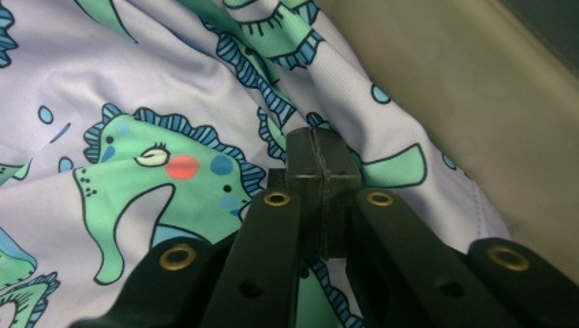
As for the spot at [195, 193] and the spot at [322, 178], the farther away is the spot at [195, 193].
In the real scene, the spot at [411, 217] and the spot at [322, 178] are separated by 2.6cm, point to point.
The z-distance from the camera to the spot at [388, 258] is 6.0cm.
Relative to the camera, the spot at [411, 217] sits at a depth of 7.1cm.
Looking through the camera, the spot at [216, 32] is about 12.4cm away.
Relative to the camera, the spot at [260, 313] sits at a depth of 4.7cm.
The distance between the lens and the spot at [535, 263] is 6.0cm.
